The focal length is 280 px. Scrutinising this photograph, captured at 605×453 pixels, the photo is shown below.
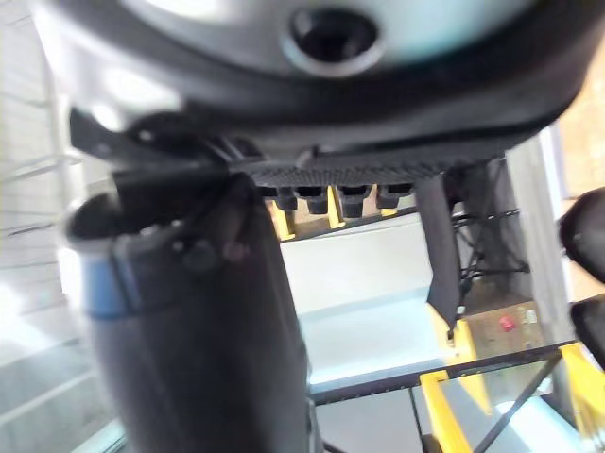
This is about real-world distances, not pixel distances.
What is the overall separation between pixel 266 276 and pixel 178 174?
2.9cm

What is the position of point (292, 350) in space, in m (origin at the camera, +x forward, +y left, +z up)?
(0.073, 0.004, -0.031)

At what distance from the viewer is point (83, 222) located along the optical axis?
51mm

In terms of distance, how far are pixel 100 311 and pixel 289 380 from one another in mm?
46

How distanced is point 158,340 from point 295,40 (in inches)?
2.22

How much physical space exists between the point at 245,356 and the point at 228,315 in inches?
0.40

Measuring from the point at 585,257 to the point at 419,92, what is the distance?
0.104 m

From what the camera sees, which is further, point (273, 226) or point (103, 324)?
point (273, 226)

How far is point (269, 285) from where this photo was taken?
0.067m

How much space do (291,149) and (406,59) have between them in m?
0.027

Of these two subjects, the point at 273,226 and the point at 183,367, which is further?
the point at 273,226

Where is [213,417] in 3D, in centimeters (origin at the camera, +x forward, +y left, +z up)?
(5.7, 1.9, -3.8)

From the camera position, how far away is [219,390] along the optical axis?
57 mm

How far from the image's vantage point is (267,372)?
0.064m

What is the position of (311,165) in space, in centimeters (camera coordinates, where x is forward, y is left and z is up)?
(6.8, -0.1, 1.5)

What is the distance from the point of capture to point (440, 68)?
0.052 metres

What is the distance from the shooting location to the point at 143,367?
0.050m

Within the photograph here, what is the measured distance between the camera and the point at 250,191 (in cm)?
6.5

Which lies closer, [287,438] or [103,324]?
[103,324]

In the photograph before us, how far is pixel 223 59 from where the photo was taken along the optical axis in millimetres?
51

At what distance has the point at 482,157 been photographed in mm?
65
